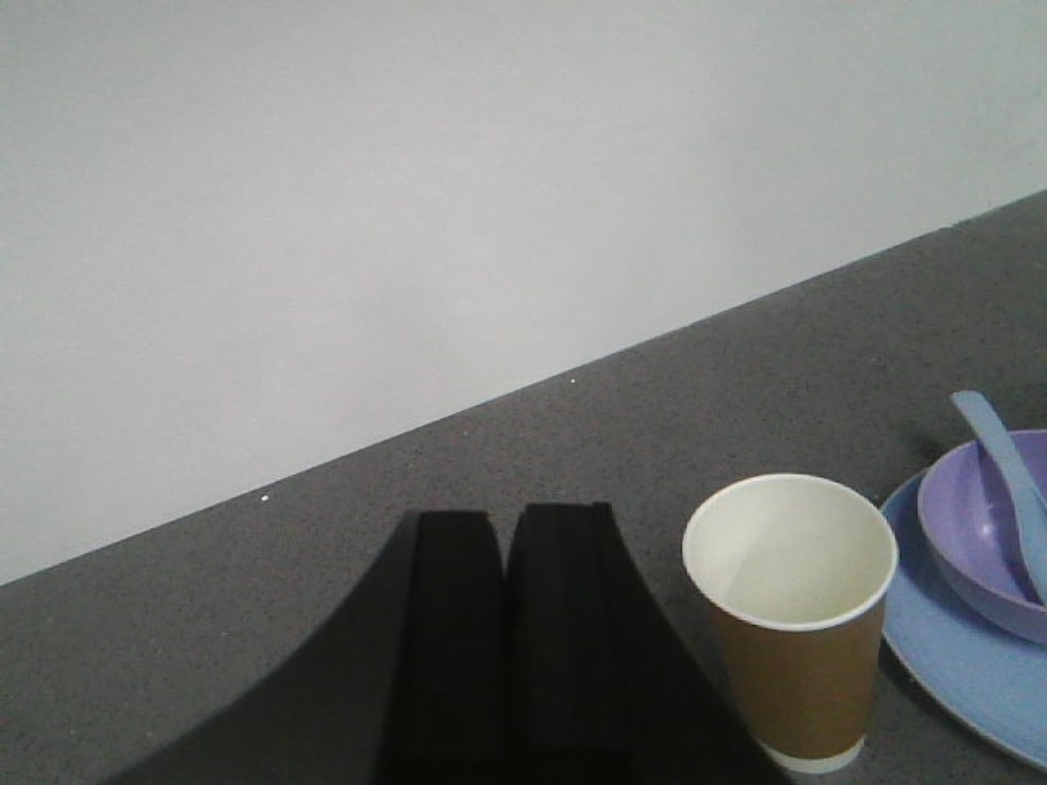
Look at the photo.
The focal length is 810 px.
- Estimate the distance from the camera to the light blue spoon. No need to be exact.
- 449mm
